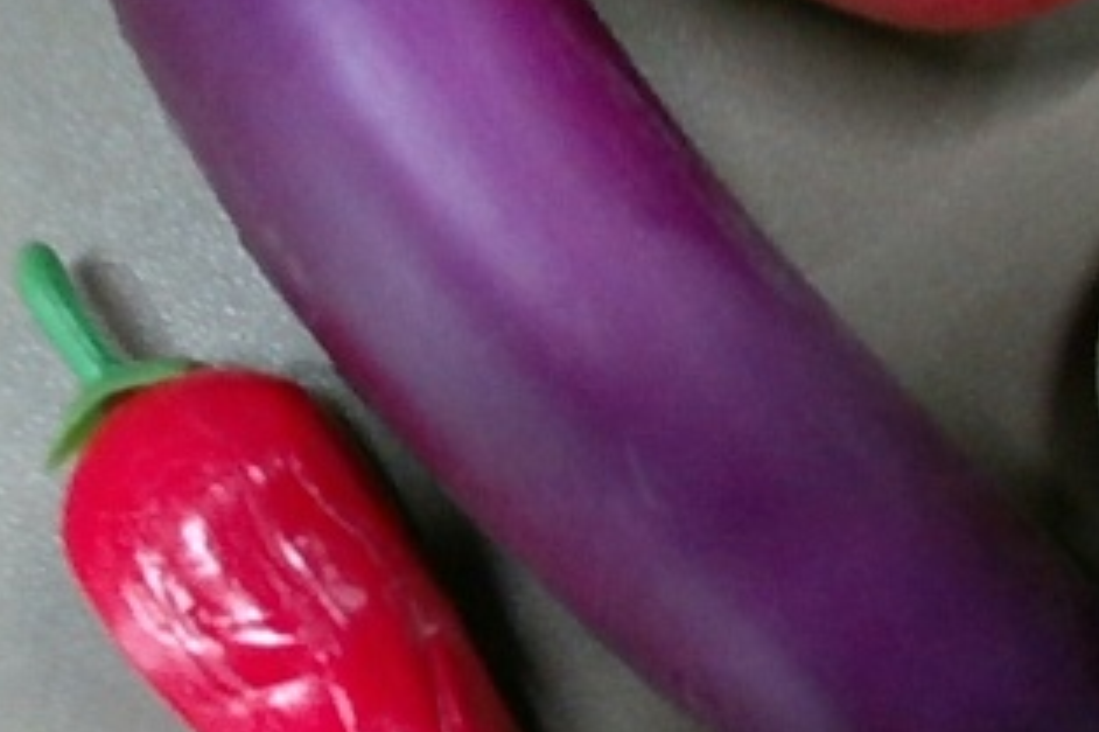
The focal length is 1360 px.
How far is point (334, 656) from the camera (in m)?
0.132
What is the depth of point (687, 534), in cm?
12.5
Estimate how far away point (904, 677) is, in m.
0.128
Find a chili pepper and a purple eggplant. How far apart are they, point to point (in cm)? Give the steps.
Chili pepper: pixel (250, 569), depth ≈ 13.0 cm
Purple eggplant: pixel (428, 138), depth ≈ 12.2 cm
Offset across the image ≈ 4.3 cm
Depth offset = 13.0 − 12.2 = 0.8 cm
Distance = √(offset across the image² + depth offset²) = √(4.3² + 0.8²) = 4.4 cm
